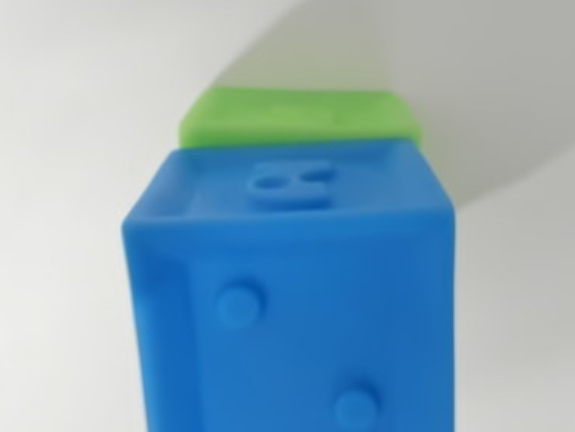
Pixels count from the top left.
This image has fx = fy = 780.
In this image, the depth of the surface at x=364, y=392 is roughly 135 millimeters.
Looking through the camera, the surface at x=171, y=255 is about 127 millimeters away.
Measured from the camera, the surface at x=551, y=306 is 240 millimeters away.
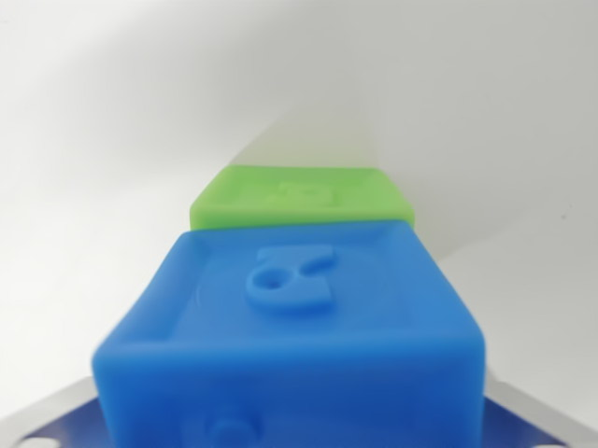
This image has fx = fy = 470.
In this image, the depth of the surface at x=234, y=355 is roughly 70 millimeters.
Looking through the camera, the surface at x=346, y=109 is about 157 millimeters away.
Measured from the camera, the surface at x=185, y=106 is 157 millimeters away.
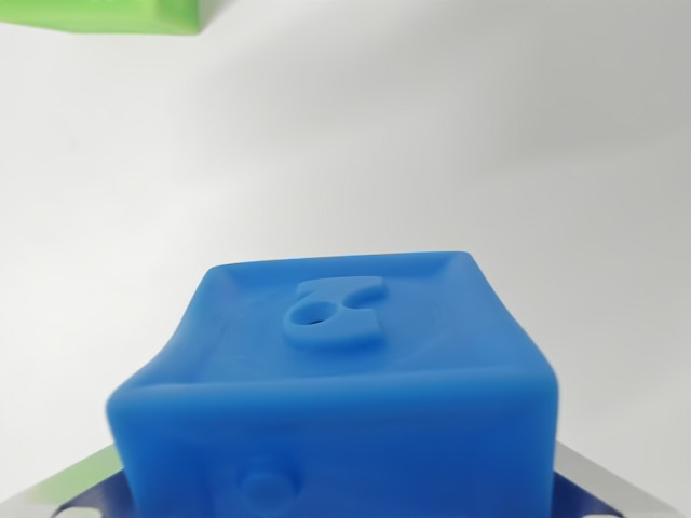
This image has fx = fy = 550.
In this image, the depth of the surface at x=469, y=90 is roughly 227 millimeters.
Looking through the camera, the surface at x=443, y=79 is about 225 millimeters away.
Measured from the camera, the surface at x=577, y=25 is 219 millimeters away.
